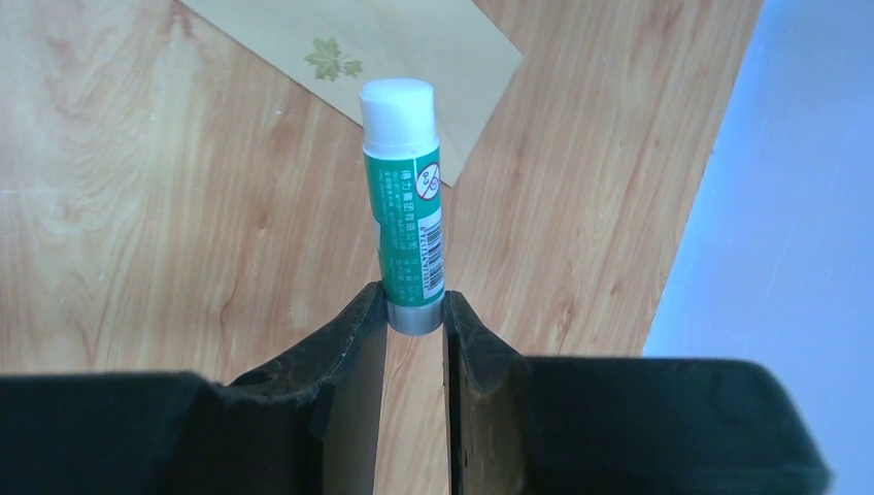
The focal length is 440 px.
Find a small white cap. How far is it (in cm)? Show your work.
Pixel: (396, 98)
Edge pixels: (396, 79), (402, 158)
Size in pixels = √((402 − 396)² + (158 − 79)²) = 79 px
True size ≈ 1.8 cm
Depth = focal length × true size ÷ size in pixels = 440 × 1.8 ÷ 79 = 10.0 cm
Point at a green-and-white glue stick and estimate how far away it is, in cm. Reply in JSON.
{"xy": [402, 143], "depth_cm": 10.3}
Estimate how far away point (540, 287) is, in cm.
39.8
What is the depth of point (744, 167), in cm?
46.7
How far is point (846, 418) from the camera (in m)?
0.382
